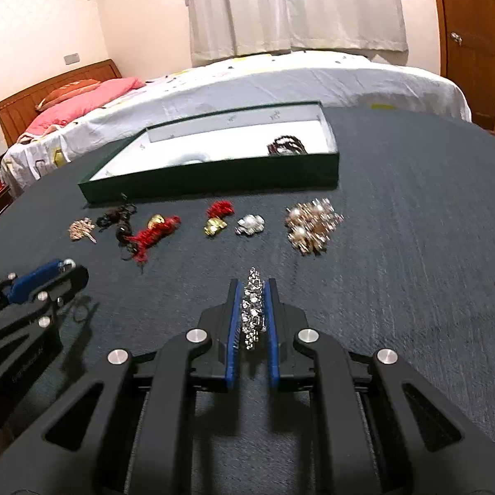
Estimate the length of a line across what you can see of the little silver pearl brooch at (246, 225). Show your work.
Real size ≈ 2.2 cm
Edge pixels: (237, 225), (264, 225)
Size in pixels = 264 − 237 = 27 px
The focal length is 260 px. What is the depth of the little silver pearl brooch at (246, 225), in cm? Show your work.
Distance = focal length × real size ÷ size in pixels = 260 × 2.2 ÷ 27 = 21.2 cm
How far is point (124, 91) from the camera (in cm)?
135.5
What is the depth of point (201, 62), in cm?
170.9
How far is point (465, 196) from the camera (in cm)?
19.1
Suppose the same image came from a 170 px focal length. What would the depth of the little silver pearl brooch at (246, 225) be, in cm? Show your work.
Distance = focal length × real size ÷ size in pixels = 170 × 2.2 ÷ 27 = 13.9 cm
